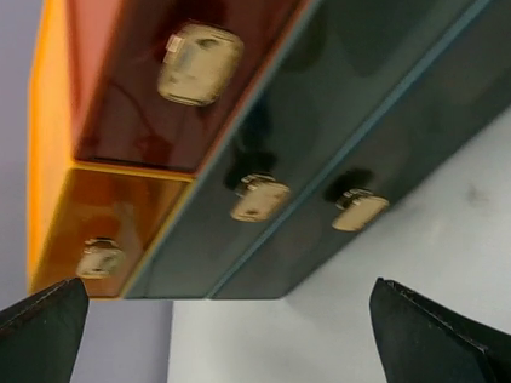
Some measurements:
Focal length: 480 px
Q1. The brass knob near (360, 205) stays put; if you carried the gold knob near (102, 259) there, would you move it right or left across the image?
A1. Right.

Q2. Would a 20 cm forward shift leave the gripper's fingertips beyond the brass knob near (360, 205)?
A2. Yes.

